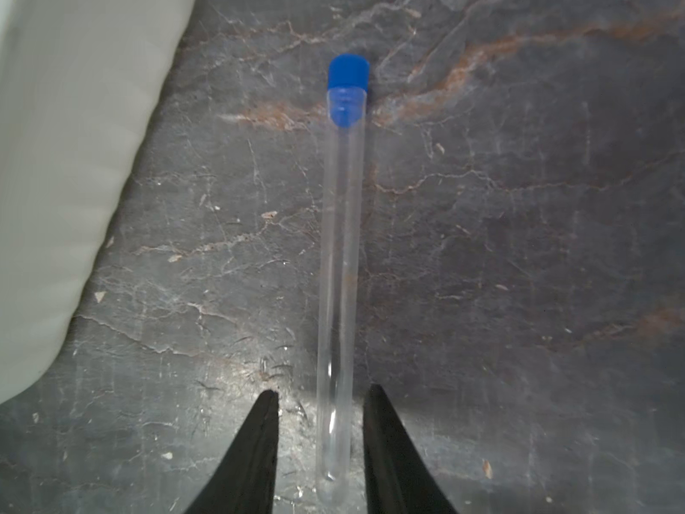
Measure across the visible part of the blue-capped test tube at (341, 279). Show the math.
Real size ≈ 1.6 cm
Endpoints: (319, 278), (357, 280)
Apparent size = √((357 - 319)² + (280 - 278)²) = 38 px
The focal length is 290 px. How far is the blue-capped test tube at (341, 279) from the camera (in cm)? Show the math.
Depth = focal length · real size / apparent size = 290 · 1.6 / 38 = 12.2 cm
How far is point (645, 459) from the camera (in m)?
0.11
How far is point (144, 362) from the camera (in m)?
0.13
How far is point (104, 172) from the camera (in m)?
0.11
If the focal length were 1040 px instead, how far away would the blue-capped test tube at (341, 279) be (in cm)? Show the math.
Depth = focal length · real size / apparent size = 1040 · 1.6 / 38 = 43.8 cm
